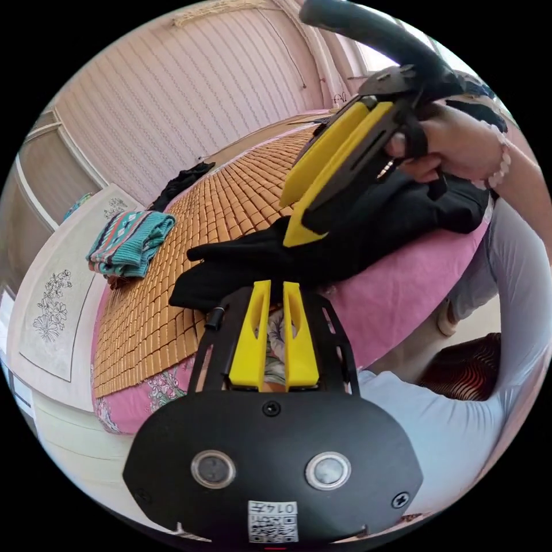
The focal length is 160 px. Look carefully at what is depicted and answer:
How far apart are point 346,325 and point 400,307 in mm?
74

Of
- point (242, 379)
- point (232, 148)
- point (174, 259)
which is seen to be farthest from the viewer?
point (232, 148)

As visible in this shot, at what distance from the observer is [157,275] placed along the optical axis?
0.400 m

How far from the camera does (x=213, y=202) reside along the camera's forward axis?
0.509 m

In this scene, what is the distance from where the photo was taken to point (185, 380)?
20.2 cm

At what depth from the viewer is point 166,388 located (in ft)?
0.681

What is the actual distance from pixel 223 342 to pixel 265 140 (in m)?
1.306

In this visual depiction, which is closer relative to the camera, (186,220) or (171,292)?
(171,292)

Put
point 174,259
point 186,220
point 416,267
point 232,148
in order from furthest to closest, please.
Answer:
point 232,148, point 186,220, point 174,259, point 416,267

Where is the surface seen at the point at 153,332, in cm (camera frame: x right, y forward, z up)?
(-27.4, 28.3, -11.2)

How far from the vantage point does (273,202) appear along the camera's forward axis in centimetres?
34.8

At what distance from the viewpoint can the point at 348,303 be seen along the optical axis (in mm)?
182

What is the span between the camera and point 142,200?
1.566 metres

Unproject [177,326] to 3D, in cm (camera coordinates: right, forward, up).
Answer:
(-18.5, 26.1, -8.4)

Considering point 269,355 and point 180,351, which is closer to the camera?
point 269,355

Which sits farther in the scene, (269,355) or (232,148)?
(232,148)

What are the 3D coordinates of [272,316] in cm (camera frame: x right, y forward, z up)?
(-0.6, 20.7, -4.6)

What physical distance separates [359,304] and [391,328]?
0.172ft

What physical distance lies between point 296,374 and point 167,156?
2449mm

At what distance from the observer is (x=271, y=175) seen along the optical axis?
464 millimetres

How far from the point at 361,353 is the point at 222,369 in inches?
6.74

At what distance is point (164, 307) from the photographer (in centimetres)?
31.2
